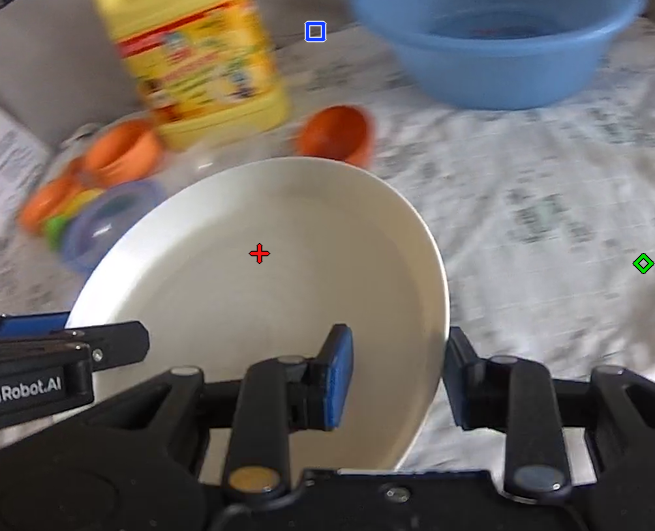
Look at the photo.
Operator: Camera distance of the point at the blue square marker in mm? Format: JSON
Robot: {"answer_mm": 535}
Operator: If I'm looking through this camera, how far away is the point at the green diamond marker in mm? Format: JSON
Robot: {"answer_mm": 257}
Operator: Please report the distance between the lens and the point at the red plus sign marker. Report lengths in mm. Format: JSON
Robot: {"answer_mm": 202}
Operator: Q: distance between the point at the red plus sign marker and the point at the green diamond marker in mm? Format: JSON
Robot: {"answer_mm": 231}
